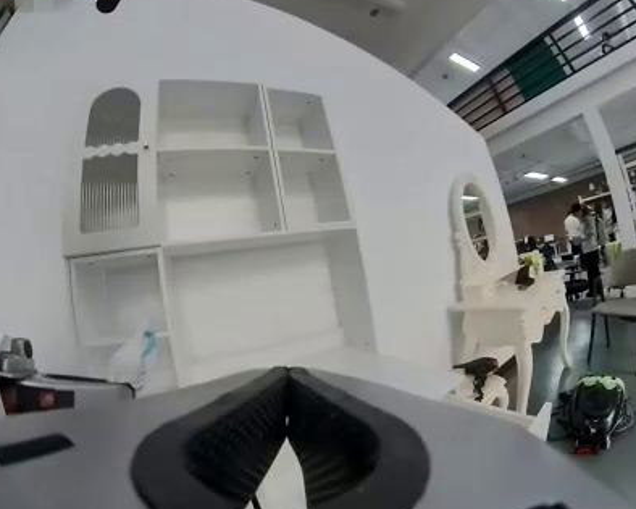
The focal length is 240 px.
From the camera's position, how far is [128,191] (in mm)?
581

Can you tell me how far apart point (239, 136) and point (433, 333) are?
150.2 cm

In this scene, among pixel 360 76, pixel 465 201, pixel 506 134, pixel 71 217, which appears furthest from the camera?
pixel 506 134

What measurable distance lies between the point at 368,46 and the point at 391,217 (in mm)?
4881

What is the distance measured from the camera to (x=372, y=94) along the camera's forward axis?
1.443 meters

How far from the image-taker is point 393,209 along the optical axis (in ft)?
4.406

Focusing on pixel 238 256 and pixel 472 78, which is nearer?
pixel 238 256

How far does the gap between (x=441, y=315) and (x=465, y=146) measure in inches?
57.54

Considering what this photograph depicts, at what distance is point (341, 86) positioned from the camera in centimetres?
133.6

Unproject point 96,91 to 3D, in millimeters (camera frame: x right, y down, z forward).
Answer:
(-757, -573, 542)

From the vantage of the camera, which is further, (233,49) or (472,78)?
(472,78)

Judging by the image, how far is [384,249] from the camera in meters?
1.274

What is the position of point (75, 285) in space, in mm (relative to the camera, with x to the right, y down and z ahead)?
(-675, 91, 488)

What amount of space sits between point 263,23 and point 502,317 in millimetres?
2263

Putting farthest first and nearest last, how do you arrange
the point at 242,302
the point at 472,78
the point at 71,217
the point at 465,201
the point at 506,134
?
the point at 472,78 → the point at 506,134 → the point at 465,201 → the point at 242,302 → the point at 71,217

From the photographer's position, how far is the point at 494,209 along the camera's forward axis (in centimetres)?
181.4

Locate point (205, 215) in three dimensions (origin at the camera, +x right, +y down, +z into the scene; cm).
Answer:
(-45.4, -15.8, 91.5)

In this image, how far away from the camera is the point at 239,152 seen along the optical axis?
0.804 m

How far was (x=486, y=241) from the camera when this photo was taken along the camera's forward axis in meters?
1.810

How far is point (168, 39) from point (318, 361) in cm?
179.4

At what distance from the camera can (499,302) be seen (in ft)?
3.962

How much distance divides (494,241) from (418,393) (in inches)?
65.59

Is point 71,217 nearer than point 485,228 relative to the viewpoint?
Yes
